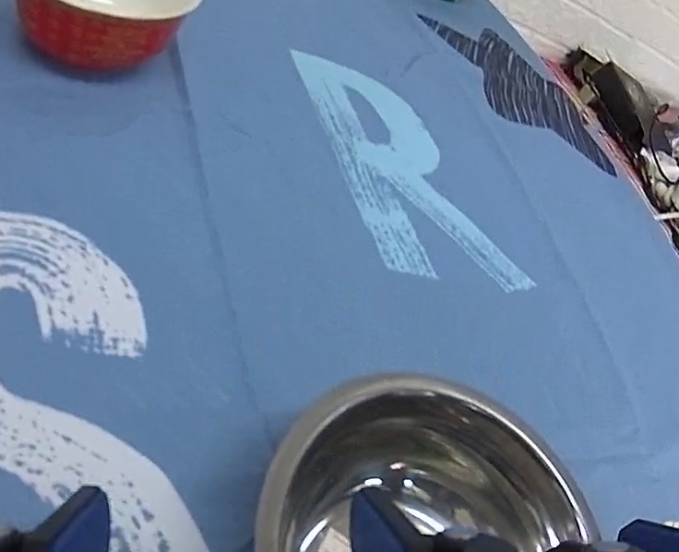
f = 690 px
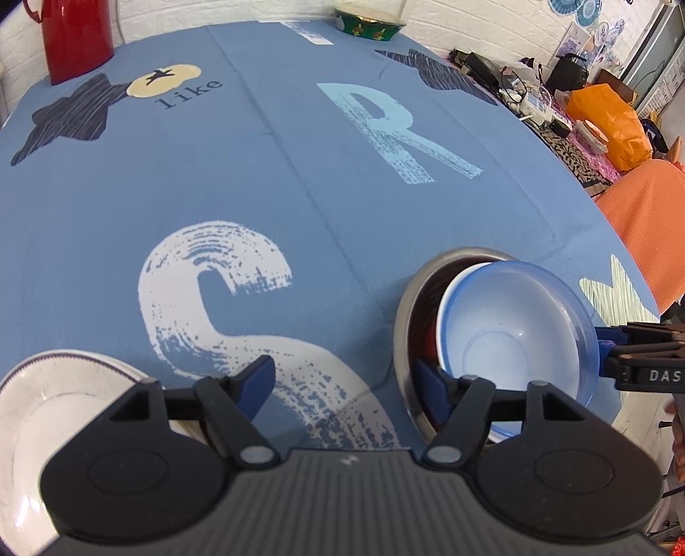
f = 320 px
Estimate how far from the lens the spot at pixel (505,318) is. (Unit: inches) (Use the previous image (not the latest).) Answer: Roughly 15.3 in from the viewpoint.
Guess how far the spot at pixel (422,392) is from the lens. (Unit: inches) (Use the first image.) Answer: Estimated at 9.5 in.
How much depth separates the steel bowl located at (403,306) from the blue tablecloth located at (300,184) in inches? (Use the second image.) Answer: by 3.6 in
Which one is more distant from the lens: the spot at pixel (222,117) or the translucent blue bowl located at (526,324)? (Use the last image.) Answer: The more distant is the spot at pixel (222,117).
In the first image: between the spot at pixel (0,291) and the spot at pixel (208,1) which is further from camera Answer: The spot at pixel (208,1) is deeper.
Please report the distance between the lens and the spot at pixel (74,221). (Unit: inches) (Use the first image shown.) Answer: It's 11.3 in away.
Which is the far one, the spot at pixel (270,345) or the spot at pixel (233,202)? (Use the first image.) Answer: The spot at pixel (233,202) is the more distant one.
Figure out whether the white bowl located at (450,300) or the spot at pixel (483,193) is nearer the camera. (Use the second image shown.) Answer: That's the white bowl located at (450,300).
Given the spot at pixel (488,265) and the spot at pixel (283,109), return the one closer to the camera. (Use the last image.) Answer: Closer: the spot at pixel (488,265)
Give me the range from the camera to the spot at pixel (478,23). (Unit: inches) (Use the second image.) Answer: 27.6 in from the camera.
